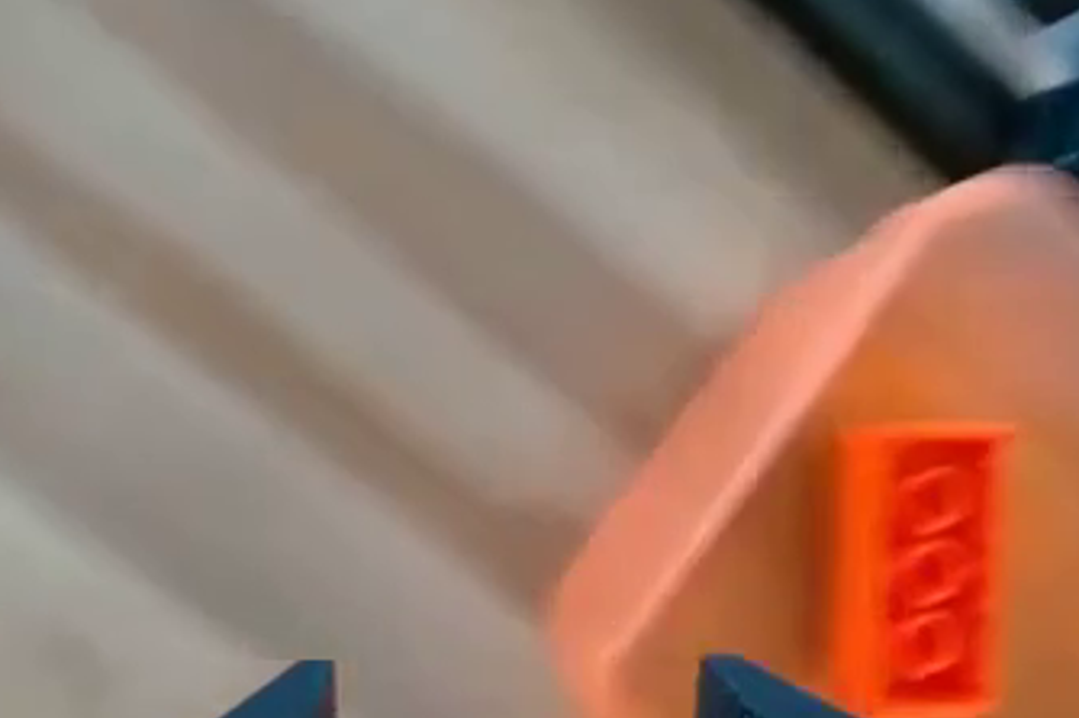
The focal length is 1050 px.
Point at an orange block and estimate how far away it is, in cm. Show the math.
Position in the image: (919, 471)
Endpoints: (840, 570), (1004, 575)
Span in pixels = √((1004 - 840)² + (575 - 570)²) = 164 px
True span ≈ 3.6 cm
Distance = focal length · true span / span in pixels = 1050 · 3.6 / 164 = 23.0 cm
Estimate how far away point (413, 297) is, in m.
0.230
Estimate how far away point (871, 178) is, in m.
0.247
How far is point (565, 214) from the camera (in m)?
0.235
